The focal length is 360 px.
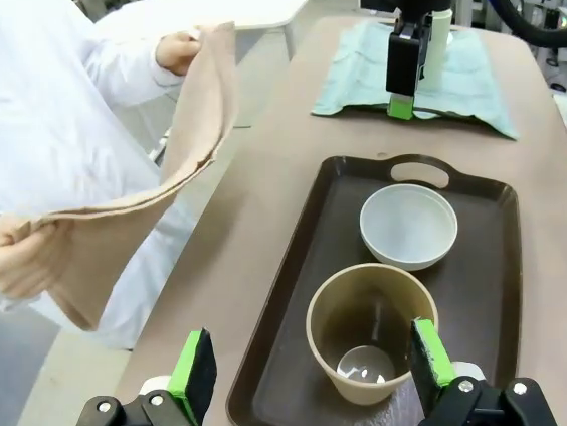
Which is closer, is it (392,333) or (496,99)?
(392,333)

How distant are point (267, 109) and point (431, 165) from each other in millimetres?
325

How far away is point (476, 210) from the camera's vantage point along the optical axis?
0.456 metres

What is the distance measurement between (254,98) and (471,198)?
221.3cm

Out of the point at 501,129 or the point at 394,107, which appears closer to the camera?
the point at 394,107

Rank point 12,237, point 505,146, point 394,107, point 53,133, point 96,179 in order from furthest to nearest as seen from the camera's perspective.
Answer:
point 505,146
point 96,179
point 53,133
point 394,107
point 12,237

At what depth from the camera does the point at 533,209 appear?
17.47 inches

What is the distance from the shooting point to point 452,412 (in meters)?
0.080

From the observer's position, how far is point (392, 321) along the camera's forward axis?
0.309 m

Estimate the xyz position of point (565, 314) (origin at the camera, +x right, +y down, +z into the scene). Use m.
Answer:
(0.346, 0.124, 0.341)

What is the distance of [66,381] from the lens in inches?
50.36

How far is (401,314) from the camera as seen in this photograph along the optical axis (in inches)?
11.26

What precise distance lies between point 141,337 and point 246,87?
244.0cm

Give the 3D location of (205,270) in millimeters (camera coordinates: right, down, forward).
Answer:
(-102, 75, 468)

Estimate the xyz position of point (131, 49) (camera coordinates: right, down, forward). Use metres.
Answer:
(-0.231, -0.247, 0.484)

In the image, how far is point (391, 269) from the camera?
24.6 centimetres

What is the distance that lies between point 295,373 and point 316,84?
558mm

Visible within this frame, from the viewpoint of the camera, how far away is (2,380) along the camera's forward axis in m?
1.261

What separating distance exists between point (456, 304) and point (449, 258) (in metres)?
0.063

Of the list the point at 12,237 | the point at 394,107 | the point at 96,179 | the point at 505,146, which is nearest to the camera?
the point at 12,237

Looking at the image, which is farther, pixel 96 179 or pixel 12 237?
pixel 96 179

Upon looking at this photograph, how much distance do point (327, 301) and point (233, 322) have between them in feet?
0.627

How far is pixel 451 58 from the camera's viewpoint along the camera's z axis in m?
0.702
